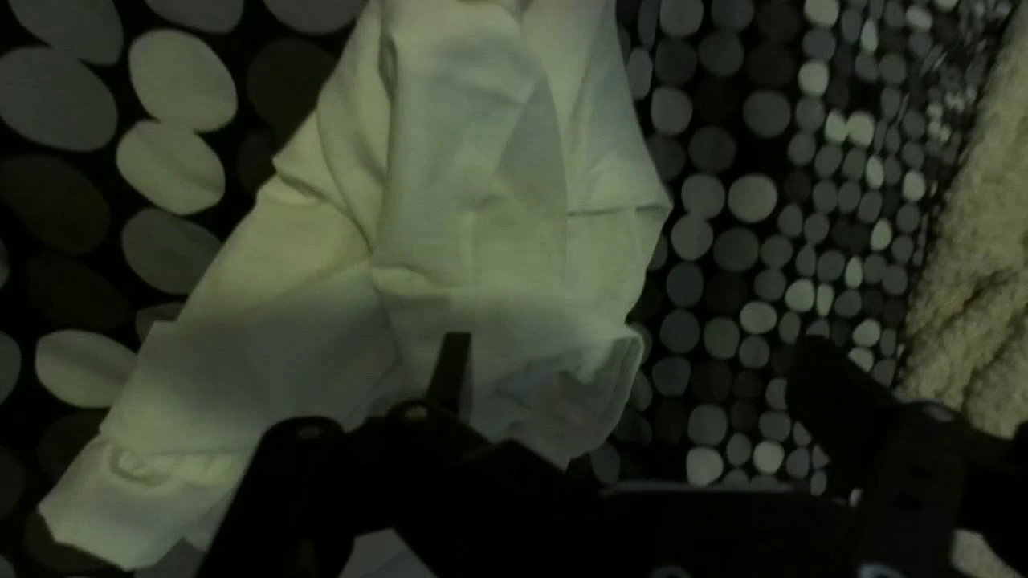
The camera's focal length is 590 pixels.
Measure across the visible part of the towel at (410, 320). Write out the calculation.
Physical size ≈ 20.4 cm
Edge pixels: (249, 213), (598, 445)
Size in pixels = √((598 − 249)² + (445 − 213)²) = 419 px
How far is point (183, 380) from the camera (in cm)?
23.5
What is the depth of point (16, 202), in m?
0.237
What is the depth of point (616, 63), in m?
0.314
